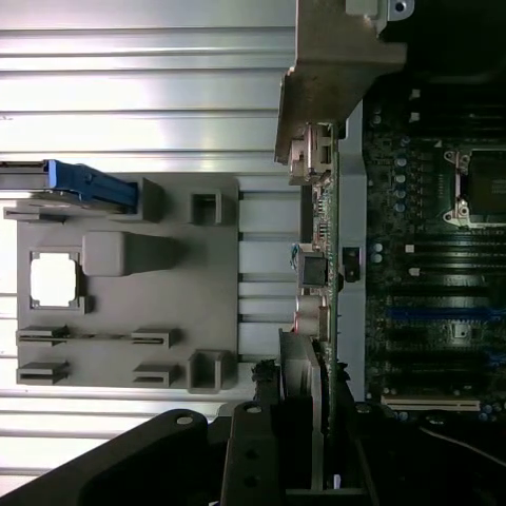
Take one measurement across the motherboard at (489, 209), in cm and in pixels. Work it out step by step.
True size ≈ 30.3 cm
Endpoints: (489, 86), (489, 420)
Apparent size = 420 - 86 = 334 px
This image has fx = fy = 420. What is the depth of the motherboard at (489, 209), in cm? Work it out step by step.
Distance from the camera = focal length · true size / apparent size = 420 · 30.3 / 334 = 38.1 cm
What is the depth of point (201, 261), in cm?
40.2
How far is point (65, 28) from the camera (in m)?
0.407
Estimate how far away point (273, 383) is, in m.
0.131
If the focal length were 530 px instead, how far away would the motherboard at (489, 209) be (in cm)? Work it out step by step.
Distance from the camera = focal length · true size / apparent size = 530 · 30.3 / 334 = 48.1 cm
